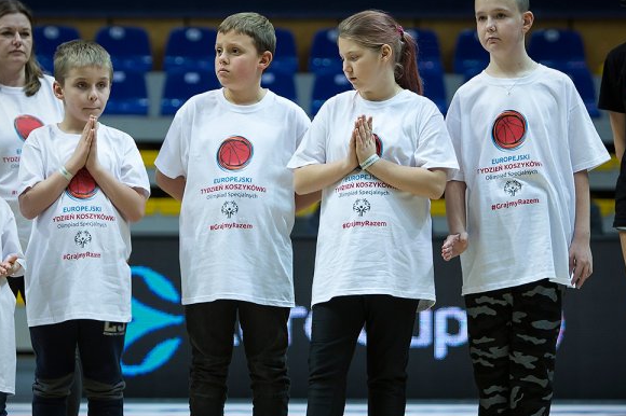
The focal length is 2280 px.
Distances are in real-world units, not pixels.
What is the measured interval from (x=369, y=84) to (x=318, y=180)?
1.25 feet

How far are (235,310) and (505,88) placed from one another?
115cm

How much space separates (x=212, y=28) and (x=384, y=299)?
1427cm

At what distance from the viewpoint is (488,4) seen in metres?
7.29

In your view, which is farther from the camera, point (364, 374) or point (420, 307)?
point (364, 374)

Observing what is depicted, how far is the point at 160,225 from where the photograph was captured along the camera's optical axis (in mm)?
18148

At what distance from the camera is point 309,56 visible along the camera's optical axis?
21015 millimetres

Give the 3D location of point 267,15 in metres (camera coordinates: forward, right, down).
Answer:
(20.61, -0.41, -1.74)

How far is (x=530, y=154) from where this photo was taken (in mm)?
7326

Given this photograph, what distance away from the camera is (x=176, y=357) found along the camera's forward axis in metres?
13.5

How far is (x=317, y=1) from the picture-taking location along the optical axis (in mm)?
20753

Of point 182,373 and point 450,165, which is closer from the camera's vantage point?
point 450,165

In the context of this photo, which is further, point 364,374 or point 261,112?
point 364,374

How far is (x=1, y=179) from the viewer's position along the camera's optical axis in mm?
8579

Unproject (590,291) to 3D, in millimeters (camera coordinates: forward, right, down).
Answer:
(13431, 1641, 494)

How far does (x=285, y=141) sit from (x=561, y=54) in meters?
13.1

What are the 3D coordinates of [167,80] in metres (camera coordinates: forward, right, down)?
(19.55, -1.25, -1.10)

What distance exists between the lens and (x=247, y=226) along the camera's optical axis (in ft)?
23.8

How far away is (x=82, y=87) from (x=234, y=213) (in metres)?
0.66

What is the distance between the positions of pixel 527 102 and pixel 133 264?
21.2 feet

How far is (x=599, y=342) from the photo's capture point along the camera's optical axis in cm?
1342
